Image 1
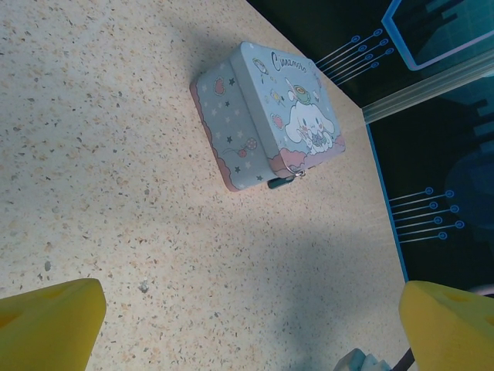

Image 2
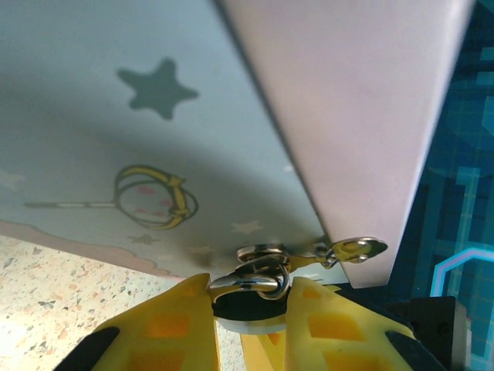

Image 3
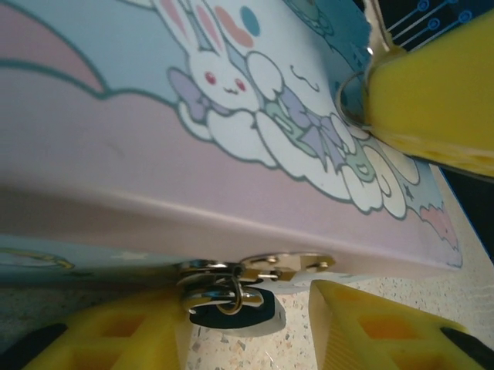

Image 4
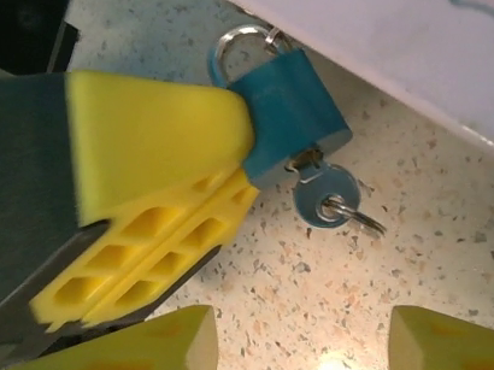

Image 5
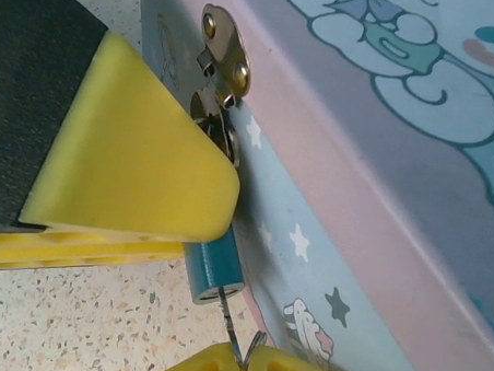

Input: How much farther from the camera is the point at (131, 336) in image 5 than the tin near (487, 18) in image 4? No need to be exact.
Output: 5 inches.
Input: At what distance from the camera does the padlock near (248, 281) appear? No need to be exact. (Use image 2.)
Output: About 3 inches.
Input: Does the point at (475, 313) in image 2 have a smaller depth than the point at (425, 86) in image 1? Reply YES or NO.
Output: YES.
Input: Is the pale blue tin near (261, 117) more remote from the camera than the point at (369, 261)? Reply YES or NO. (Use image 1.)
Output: NO.
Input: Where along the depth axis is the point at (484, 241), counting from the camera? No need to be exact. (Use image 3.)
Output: About 23 inches.
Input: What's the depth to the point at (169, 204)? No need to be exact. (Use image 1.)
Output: About 10 inches.
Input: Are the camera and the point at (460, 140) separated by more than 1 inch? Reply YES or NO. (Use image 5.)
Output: YES.
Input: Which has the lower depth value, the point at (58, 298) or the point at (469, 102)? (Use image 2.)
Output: The point at (58, 298).
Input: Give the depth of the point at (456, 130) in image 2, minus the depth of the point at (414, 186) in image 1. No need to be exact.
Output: -8 inches.
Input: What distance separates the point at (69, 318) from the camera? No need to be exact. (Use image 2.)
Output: About 5 inches.
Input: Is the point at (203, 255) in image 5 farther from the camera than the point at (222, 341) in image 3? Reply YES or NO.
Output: NO.
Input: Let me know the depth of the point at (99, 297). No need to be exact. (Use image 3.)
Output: About 4 inches.
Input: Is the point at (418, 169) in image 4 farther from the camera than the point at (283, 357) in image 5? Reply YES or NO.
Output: YES.
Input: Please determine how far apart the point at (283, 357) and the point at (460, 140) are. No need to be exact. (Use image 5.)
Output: About 2 inches.
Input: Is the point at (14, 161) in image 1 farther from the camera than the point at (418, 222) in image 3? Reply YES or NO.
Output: YES.
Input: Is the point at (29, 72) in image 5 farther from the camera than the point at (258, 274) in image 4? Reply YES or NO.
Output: NO.
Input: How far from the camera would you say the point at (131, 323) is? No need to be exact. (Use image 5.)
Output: About 7 inches.
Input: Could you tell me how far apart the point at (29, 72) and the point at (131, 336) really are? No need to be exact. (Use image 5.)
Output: About 6 inches.
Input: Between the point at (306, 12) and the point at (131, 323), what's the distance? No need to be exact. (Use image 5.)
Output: About 6 inches.
